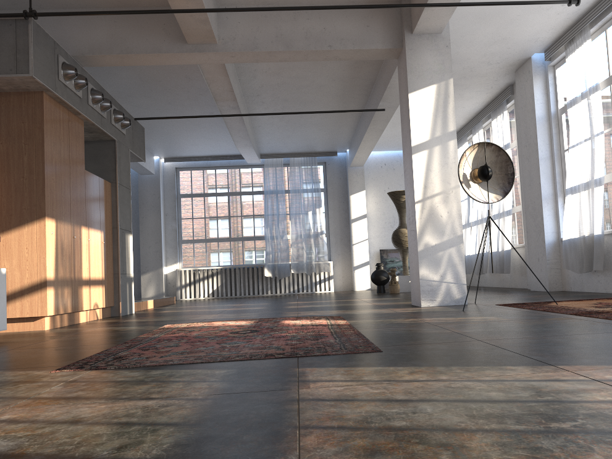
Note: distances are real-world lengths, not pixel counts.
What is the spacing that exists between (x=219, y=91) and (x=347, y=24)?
8.75ft

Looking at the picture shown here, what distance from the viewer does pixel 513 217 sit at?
37.1 feet

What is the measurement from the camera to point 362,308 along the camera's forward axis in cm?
702

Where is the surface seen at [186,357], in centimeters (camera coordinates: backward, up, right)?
(-323, -75, -70)

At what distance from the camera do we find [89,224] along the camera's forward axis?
7605 mm

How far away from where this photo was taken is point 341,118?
12.3m

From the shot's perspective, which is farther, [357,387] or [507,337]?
[507,337]

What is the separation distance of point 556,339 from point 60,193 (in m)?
5.80

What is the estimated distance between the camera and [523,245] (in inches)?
412

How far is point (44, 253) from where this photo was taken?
6.27 metres

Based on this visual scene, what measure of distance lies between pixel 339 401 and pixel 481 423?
532 millimetres

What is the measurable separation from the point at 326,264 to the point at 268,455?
528 inches

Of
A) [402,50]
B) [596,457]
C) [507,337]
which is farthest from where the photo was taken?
[402,50]

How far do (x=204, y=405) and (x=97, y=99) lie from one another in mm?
6653

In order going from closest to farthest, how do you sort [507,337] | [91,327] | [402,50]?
1. [507,337]
2. [91,327]
3. [402,50]

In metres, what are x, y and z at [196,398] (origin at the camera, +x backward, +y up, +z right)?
(-2.08, -0.64, -0.41)

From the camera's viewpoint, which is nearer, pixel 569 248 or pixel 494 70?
pixel 569 248

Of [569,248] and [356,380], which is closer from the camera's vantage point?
[356,380]

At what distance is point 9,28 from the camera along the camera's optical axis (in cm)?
600

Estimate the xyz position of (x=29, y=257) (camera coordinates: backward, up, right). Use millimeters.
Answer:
(-6263, -313, -3083)

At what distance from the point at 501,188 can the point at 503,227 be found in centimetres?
494

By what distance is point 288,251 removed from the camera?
15.0m

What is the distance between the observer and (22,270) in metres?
6.25
